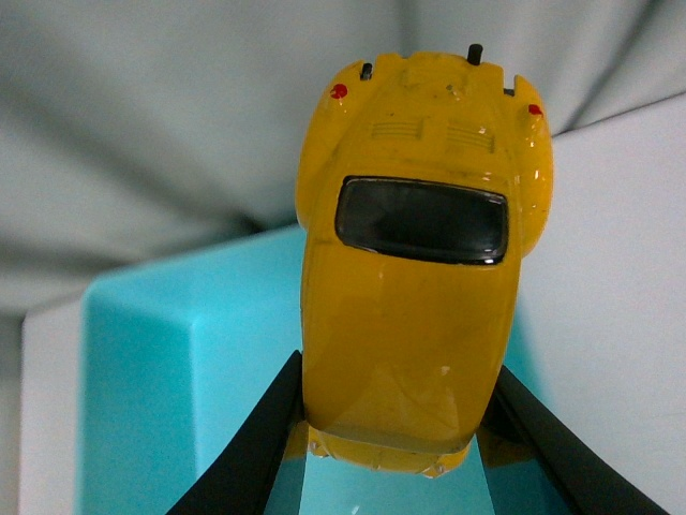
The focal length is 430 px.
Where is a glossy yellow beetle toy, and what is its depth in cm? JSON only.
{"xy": [424, 187], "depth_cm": 6.8}
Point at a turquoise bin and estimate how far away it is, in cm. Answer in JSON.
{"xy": [189, 335], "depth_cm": 33.6}
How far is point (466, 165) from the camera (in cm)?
6.9
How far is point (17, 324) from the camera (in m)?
0.378
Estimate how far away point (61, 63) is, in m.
0.145
